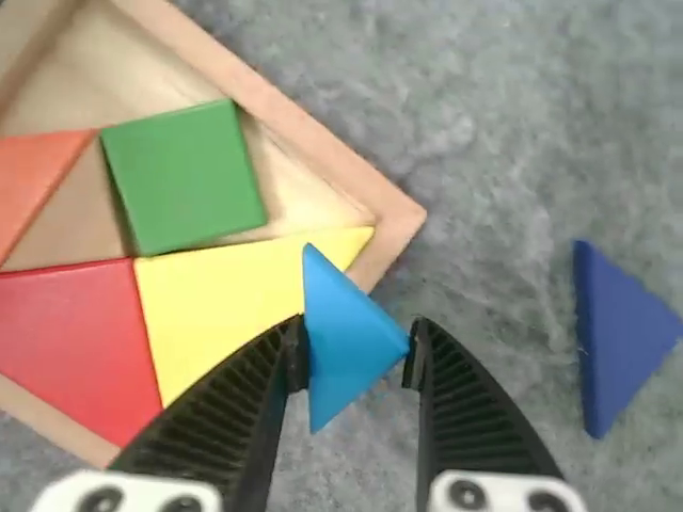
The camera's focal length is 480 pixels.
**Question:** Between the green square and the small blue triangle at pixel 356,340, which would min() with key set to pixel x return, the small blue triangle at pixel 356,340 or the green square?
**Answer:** the green square

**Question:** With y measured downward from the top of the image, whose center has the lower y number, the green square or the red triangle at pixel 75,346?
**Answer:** the green square

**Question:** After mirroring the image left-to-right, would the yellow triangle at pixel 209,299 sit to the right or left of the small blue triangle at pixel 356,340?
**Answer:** right

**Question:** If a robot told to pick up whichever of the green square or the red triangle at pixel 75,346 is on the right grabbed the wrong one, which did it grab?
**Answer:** the red triangle

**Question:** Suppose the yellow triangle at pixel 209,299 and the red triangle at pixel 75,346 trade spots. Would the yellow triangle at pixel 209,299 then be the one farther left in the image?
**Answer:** yes

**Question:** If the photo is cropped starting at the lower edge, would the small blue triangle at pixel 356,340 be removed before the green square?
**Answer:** yes

